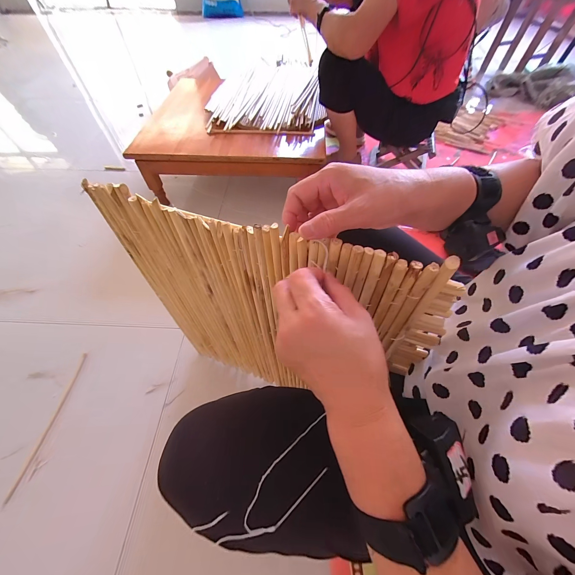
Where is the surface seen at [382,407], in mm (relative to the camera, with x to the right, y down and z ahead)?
(66, 84, 172)

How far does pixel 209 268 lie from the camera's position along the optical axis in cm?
34.6

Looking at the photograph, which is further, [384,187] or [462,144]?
[462,144]

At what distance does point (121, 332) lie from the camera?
0.761 metres

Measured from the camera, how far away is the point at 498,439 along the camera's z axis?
185 mm

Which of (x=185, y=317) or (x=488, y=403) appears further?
(x=185, y=317)

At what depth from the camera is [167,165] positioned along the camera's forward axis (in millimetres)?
890

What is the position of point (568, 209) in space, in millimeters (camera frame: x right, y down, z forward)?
(257, -71, 225)

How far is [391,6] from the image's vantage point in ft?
2.216

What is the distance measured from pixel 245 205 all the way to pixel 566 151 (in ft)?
3.548

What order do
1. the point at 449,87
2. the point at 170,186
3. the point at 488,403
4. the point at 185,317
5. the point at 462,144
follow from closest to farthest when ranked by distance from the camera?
the point at 488,403
the point at 185,317
the point at 449,87
the point at 170,186
the point at 462,144

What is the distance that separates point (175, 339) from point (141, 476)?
32.8 centimetres

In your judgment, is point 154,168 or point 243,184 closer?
point 154,168

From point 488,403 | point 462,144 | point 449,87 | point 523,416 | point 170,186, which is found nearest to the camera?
point 523,416

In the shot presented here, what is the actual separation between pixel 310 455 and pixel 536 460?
175mm

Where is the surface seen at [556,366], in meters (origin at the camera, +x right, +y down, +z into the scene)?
(0.179, 0.053, 0.164)

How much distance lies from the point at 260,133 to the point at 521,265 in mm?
948

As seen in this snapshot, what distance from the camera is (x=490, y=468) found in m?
0.185

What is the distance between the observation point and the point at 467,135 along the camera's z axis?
1.381m

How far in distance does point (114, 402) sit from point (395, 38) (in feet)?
4.309

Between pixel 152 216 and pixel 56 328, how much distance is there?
734mm

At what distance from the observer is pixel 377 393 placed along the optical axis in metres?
0.173

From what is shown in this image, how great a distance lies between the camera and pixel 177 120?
1425 mm
